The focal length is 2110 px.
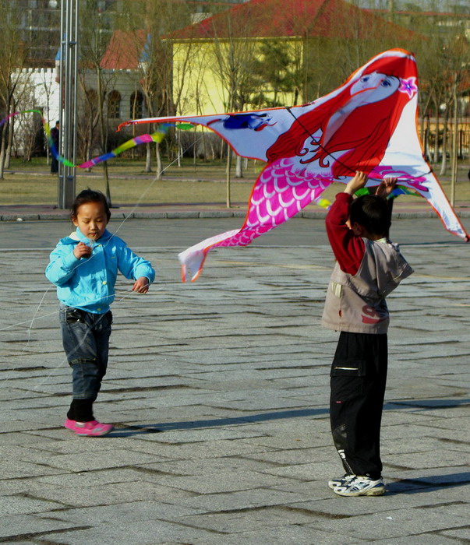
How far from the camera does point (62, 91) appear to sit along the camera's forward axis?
49125 mm

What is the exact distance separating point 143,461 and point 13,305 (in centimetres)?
1084

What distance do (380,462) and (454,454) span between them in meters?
1.39

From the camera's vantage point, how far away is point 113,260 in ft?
38.1

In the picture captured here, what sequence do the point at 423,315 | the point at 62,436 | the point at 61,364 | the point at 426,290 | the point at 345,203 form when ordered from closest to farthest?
the point at 345,203
the point at 62,436
the point at 61,364
the point at 423,315
the point at 426,290

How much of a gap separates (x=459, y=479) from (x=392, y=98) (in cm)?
184

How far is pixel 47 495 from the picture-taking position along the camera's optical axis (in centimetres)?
911

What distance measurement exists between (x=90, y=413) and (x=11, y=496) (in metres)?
2.35

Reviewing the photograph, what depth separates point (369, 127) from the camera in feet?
33.3

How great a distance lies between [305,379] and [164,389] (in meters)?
1.22

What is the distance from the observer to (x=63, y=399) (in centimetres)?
1309

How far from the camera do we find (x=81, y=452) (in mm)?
10664

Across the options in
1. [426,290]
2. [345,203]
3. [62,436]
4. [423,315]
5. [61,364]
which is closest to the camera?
[345,203]

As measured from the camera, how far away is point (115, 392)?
44.7ft

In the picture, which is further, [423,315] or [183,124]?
[423,315]

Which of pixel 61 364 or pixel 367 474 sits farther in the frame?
pixel 61 364

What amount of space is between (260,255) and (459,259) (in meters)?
3.07

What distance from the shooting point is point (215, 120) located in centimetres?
962

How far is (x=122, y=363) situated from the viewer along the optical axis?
15578 millimetres

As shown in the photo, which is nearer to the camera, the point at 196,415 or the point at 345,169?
the point at 345,169

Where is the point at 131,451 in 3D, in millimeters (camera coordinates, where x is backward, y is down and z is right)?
(-10773, 915, -530)

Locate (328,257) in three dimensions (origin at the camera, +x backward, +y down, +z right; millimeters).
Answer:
(-31672, -229, 1406)

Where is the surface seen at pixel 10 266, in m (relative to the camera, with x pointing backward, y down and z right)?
(-27.81, -0.08, -2.96)
